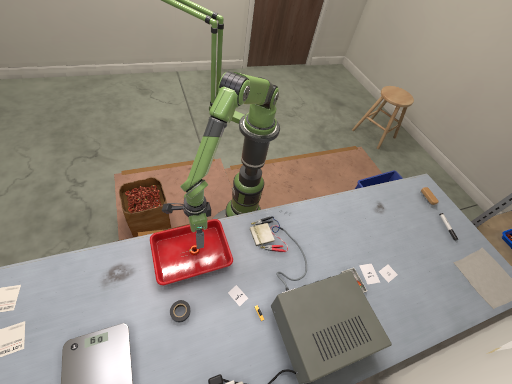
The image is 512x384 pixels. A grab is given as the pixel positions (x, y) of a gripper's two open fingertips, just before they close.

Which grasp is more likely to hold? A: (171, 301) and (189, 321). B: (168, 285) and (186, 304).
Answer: A

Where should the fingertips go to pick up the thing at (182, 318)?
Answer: [[166, 316], [193, 305]]

